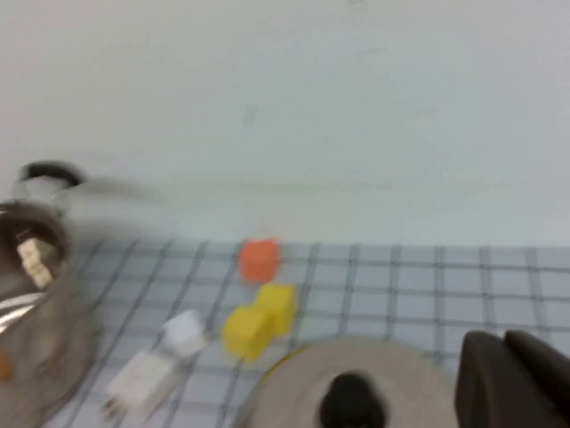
Tell me how wide the orange block is. Answer: About 50 millimeters
I'd like the distance from the camera to the white adapter. Answer: About 516 millimeters
Find the depth of the orange block. Answer: About 621 millimeters
